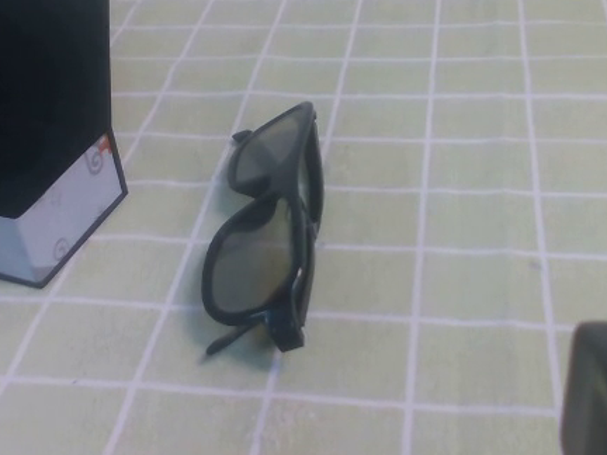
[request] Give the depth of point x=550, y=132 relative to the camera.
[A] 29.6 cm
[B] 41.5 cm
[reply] B
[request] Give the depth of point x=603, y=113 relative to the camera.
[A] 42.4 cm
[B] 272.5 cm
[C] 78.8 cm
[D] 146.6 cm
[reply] A
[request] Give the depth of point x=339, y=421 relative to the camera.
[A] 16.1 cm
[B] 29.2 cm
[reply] B
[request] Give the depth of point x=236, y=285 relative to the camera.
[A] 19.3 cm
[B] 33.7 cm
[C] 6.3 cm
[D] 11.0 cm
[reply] B
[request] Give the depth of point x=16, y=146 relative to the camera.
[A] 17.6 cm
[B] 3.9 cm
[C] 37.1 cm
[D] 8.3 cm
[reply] C
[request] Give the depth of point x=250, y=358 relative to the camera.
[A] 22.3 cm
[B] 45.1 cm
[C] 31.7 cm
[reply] C
